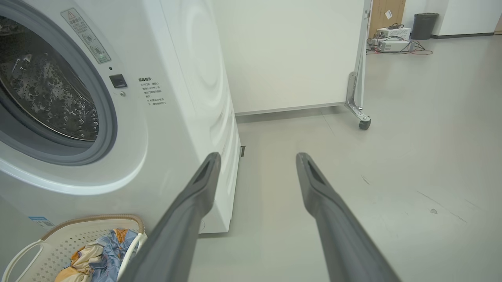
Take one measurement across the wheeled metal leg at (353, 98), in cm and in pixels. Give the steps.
Real size: about 25.1 cm
Edges: (348, 80), (363, 129)
Size in pixels = sqrt((363 - 348)^2 + (129 - 80)^2) = 51 px
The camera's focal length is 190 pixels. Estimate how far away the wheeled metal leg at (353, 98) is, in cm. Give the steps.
Depth = focal length * real size / size in pixels = 190 * 25.1 / 51 = 93.5 cm
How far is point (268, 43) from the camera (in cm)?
83.3
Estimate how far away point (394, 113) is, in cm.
98.5
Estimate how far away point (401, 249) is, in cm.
46.8
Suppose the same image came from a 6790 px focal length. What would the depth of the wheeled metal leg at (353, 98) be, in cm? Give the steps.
Depth = focal length * real size / size in pixels = 6790 * 25.1 / 51 = 3341.7 cm
